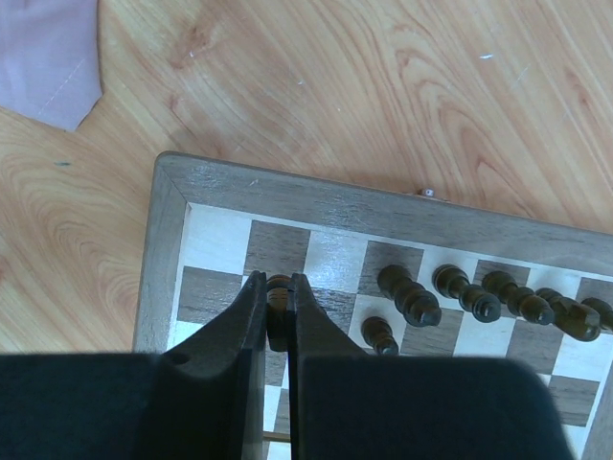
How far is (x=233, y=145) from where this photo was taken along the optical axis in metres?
0.226

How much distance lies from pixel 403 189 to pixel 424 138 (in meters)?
0.031

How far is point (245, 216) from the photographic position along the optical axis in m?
0.209

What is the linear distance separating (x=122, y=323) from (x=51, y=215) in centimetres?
7.3

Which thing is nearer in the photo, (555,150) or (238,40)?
(238,40)

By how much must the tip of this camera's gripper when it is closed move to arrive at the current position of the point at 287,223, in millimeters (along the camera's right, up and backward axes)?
(-1, 22, -62)

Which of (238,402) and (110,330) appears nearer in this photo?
(238,402)

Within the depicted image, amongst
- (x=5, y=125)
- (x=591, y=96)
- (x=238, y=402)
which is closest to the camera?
(x=238, y=402)

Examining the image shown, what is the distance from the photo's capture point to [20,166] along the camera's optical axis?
219 millimetres

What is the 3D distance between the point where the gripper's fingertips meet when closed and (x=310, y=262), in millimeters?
68

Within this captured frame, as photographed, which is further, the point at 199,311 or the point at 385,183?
the point at 385,183

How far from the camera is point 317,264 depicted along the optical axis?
0.217m

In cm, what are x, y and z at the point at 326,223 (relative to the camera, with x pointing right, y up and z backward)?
(1.0, 0.3, -21.3)

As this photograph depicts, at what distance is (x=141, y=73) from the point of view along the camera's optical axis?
215 millimetres

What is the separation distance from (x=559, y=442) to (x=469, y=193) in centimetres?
22.7

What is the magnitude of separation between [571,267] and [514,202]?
46 mm

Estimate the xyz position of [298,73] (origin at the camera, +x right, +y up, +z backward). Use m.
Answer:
(-0.005, 0.084, -0.221)

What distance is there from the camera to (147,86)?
21.7cm

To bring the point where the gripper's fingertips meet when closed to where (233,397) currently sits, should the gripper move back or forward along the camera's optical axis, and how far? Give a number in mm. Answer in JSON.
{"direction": "back", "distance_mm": 96}

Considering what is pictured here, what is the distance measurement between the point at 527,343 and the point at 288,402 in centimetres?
23.1

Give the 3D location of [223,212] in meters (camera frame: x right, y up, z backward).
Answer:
(-0.042, 0.009, -0.208)

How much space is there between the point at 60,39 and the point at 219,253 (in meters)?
0.131

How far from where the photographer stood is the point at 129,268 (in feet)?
0.770

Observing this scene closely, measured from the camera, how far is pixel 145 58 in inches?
8.42

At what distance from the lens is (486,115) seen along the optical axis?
233 mm

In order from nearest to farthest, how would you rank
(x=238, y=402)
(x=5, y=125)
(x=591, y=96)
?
(x=238, y=402)
(x=5, y=125)
(x=591, y=96)

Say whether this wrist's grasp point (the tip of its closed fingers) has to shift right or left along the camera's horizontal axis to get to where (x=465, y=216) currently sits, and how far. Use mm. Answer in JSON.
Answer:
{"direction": "right", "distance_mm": 92}
